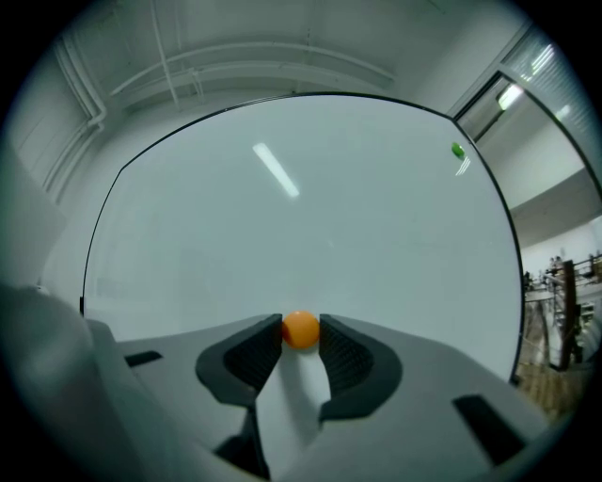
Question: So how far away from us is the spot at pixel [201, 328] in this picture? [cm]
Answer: Approximately 10.3 cm.

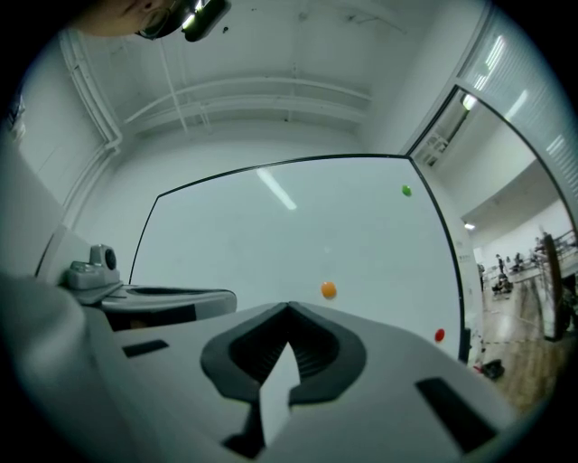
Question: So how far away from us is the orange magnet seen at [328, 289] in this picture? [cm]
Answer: Approximately 26.6 cm.

